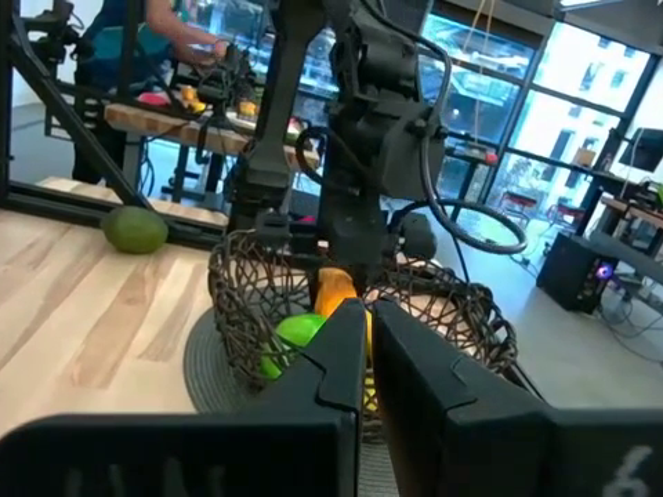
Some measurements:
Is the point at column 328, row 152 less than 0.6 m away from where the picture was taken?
Yes.
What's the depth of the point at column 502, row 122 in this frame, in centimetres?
456.7 cm.
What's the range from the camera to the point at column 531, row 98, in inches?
178.1 in.
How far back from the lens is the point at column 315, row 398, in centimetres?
6.2 cm.
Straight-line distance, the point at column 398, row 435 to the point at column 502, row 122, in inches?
196.3 in.
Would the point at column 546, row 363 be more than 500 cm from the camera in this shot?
No.
